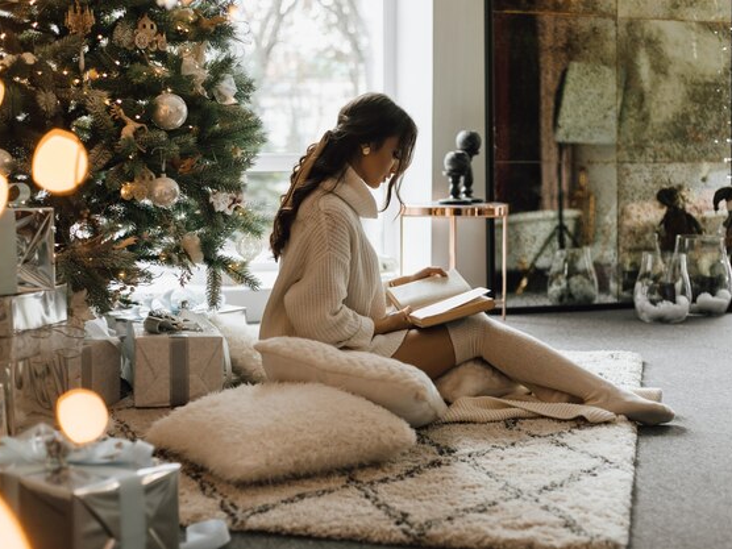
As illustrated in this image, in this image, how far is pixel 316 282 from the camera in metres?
2.27

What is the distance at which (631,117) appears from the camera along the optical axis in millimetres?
4222

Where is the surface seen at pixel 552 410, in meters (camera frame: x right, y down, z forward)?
(0.45, 0.33, 2.36)

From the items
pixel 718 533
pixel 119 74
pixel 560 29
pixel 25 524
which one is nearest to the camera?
pixel 25 524

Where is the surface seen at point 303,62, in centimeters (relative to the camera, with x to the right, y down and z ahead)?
(-28, -95, 438)

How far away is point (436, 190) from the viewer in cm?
419

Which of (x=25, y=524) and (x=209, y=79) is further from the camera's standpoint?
(x=209, y=79)

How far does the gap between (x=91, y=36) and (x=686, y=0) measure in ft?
8.84

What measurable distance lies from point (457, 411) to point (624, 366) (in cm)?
83

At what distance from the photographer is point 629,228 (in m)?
4.27

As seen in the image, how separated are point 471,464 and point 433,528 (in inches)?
15.6

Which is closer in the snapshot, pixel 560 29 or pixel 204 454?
pixel 204 454

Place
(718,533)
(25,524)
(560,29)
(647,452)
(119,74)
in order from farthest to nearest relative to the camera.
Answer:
(560,29) → (119,74) → (647,452) → (718,533) → (25,524)

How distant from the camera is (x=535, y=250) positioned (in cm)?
418

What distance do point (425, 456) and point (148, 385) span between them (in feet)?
2.75

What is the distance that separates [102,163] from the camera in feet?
8.62

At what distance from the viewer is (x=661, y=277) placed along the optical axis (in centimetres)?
393

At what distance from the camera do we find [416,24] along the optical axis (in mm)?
4245

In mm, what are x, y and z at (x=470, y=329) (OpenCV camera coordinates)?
(263, 139, 2462)

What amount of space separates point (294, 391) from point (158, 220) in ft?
3.09

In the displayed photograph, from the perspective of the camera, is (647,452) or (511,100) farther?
(511,100)

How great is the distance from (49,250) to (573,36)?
2.64 meters

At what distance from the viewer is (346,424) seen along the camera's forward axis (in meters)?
1.92
